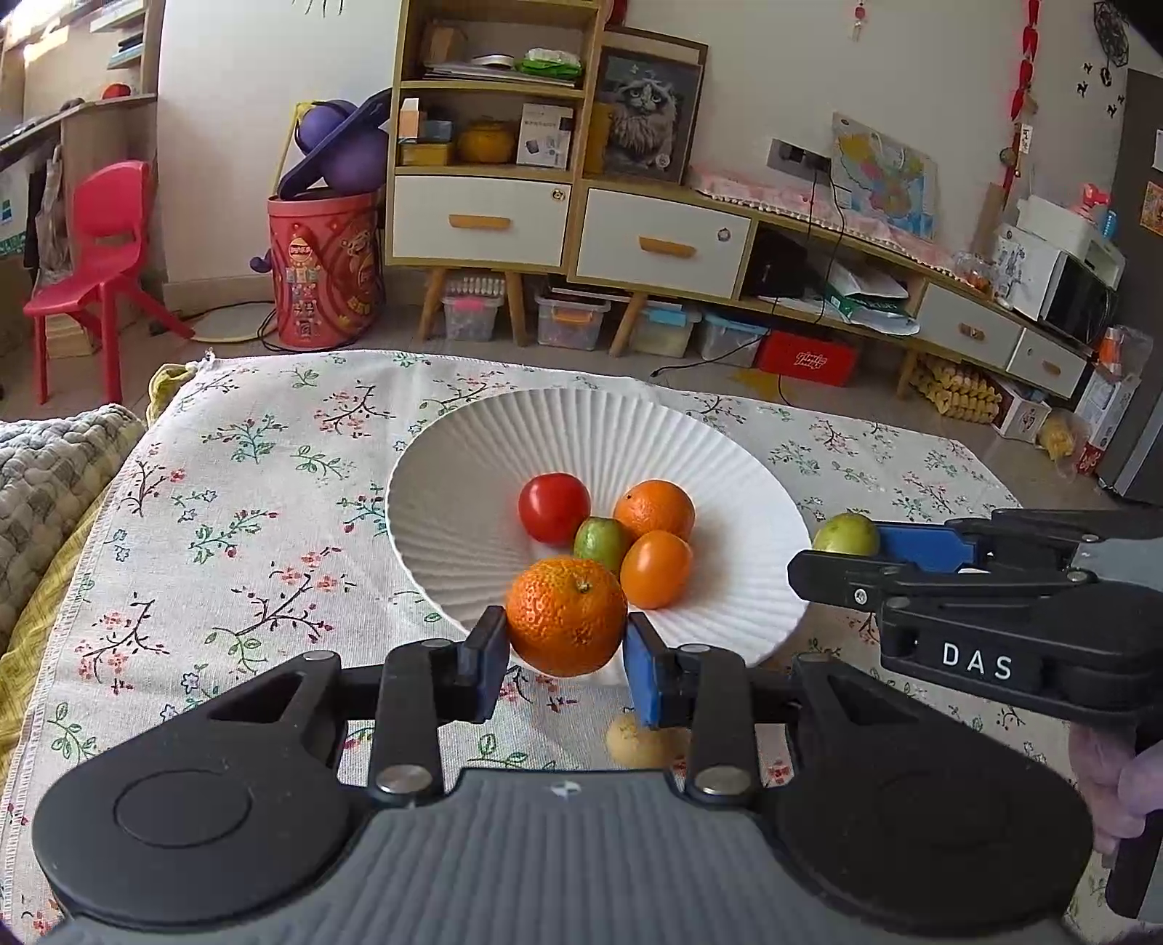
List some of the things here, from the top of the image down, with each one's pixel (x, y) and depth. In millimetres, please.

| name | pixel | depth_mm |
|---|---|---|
| framed cat picture | [649, 84] | 992 |
| red bucket | [328, 286] | 1040 |
| clear plastic storage box | [472, 302] | 1144 |
| clear plastic storage box | [573, 324] | 1203 |
| clear plastic storage box | [658, 331] | 1233 |
| clear plastic storage box | [724, 340] | 1257 |
| red box | [789, 355] | 1278 |
| red tomato | [552, 507] | 265 |
| white plate | [453, 525] | 254 |
| green fruit | [846, 533] | 182 |
| green fruit | [606, 541] | 250 |
| beige round fruit | [629, 744] | 189 |

